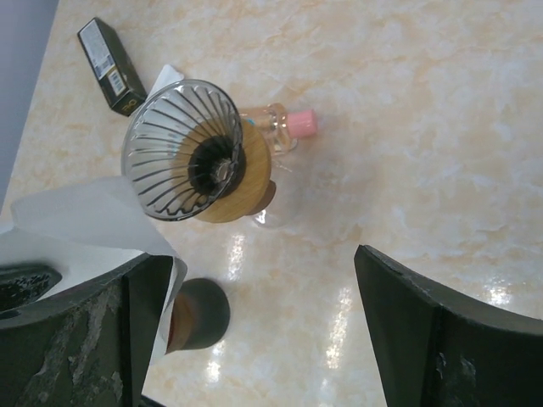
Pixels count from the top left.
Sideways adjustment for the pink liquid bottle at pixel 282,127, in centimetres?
1.7cm right.
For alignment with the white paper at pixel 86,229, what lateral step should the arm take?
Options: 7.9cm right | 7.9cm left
7.9cm left
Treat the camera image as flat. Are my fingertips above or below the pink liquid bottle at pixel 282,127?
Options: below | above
below
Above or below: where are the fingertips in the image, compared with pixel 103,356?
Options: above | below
above
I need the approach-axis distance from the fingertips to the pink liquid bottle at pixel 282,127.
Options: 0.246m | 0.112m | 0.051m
0.246m
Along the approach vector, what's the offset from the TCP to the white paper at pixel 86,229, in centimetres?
0.6cm.
